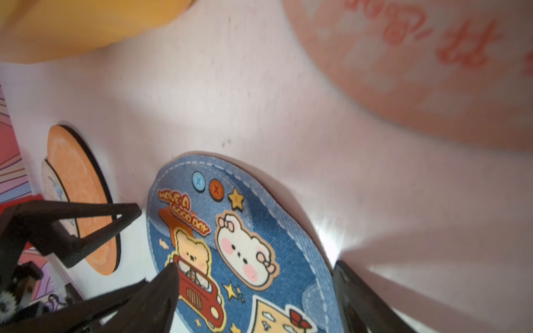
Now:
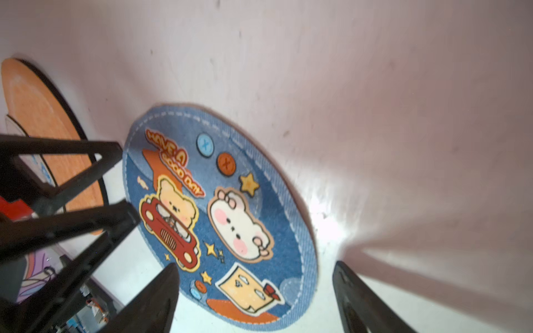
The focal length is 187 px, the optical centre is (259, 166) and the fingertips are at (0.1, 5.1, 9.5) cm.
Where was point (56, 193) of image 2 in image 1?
[81, 245]
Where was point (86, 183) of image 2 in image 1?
[107, 238]
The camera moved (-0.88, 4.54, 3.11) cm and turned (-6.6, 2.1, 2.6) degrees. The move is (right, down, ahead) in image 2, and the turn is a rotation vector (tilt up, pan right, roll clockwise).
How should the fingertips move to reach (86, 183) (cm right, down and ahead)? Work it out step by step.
Match in image 1: (107, 238)
Lens distortion: small
With the camera's turn undone = (107, 238) rotated by (6.6, -2.1, -2.6) degrees = (105, 223)
Parallax in y = 223 − 183 = 40 px
Pixels from centre = 223 − 166 = 57 px
Depth = (focal length × move down − pixels from centre × move ahead) / parallax = (187 × 4.54 − 57 × 3.11) / 40 = (848.98 − 177.27) / 40 = 671.71 / 40 = 16.8 cm
Right of the camera = (x − centre x) × depth / focal length = (86 − 259) × 16.8 / 187 = -15.5 cm
Down from the camera = (y − centre y) × depth / focal length = (183 − 166) × 16.8 / 187 = 1.5 cm
From the fingertips = (right, down, depth) − fingertips = (-15.5, 1.5, 16.8) − (0.1, 5.1, 9.5) = (-15.6, -3.6, 7.3) cm
Between the fingers? no
